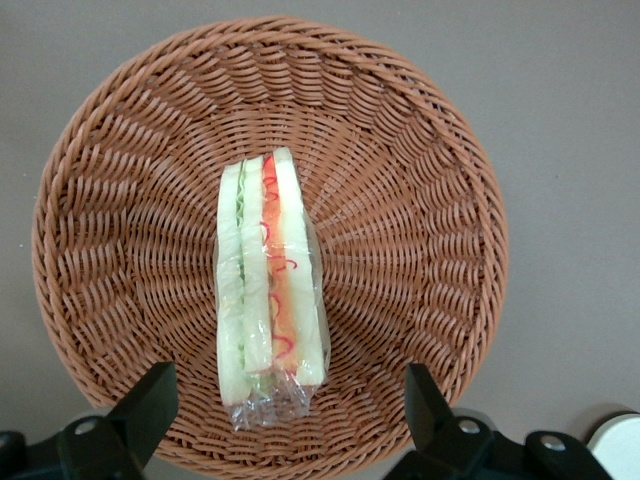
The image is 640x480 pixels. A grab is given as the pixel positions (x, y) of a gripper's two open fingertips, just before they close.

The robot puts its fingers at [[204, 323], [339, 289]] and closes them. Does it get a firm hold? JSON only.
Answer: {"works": true}

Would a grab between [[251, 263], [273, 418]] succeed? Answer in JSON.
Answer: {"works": false, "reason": "slips"}

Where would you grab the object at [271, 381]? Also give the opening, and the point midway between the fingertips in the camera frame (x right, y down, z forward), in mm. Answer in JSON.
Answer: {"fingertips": [[188, 288], [345, 277]], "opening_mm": 79, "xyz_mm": [-28, 19, 195]}

